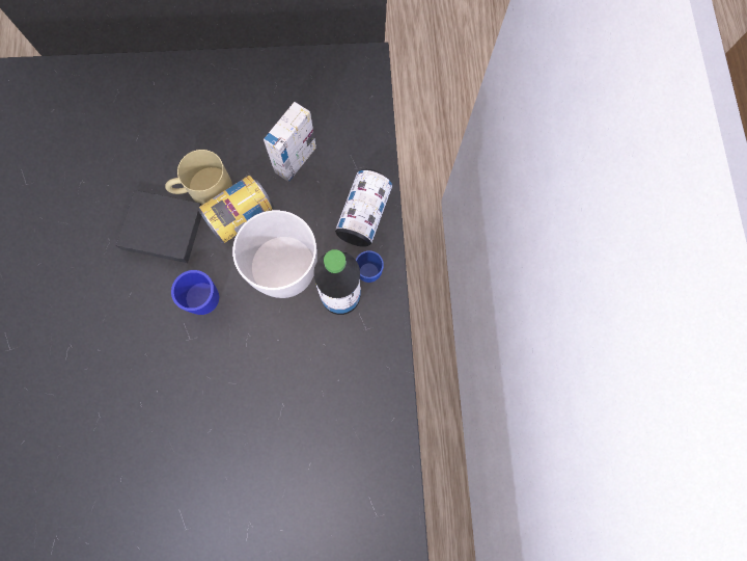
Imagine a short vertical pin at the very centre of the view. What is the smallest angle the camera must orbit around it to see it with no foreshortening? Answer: 75 degrees
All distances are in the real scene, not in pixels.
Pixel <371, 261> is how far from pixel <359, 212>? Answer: 9.1 cm
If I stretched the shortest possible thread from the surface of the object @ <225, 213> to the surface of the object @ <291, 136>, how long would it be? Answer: 4.2 cm
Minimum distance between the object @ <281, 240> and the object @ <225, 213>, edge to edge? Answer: 2.3 cm
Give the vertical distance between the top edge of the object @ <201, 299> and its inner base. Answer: 5.3 cm
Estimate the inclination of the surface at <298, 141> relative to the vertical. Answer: 0 degrees
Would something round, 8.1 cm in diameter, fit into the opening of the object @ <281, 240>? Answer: yes
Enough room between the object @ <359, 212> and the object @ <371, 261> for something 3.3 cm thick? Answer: no
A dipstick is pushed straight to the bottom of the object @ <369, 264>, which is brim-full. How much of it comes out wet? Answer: 4.8 cm
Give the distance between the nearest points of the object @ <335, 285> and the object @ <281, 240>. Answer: 1.3 cm
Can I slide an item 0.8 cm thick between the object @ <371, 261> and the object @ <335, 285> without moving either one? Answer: no
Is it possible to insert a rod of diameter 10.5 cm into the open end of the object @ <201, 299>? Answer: no
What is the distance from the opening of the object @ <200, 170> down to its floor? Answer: 6.6 cm
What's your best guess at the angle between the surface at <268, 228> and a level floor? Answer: 84 degrees
